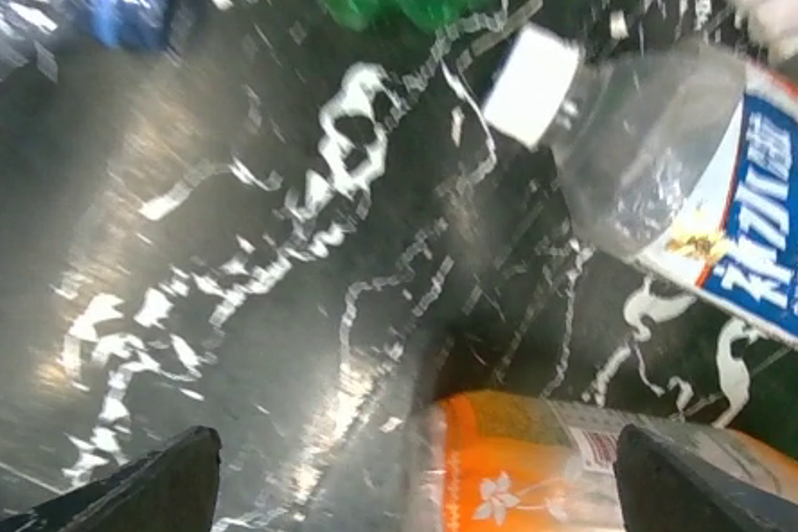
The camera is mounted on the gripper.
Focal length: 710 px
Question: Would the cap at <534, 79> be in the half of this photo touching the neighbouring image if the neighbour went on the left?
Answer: no

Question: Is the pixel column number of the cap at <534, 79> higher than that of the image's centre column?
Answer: yes

